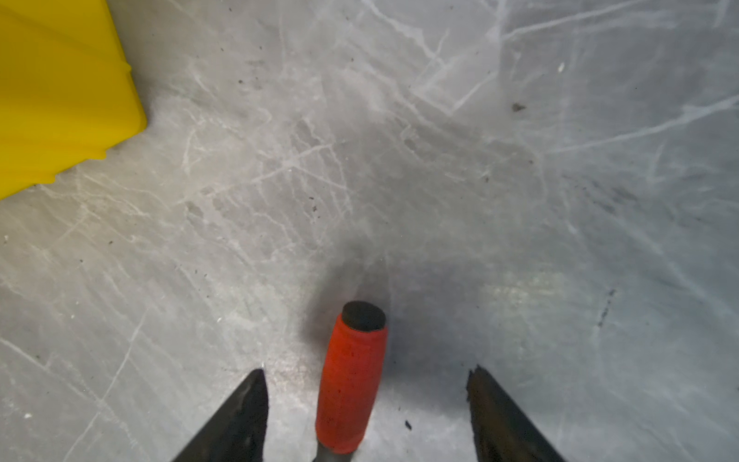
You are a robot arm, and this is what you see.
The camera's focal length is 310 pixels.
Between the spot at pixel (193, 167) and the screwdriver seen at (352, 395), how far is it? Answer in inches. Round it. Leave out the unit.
4
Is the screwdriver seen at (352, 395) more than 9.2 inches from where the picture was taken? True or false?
False.
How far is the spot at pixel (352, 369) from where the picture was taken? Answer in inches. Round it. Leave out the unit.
4
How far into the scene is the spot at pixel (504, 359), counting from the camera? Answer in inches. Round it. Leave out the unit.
4
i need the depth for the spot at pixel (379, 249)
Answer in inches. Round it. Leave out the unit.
4
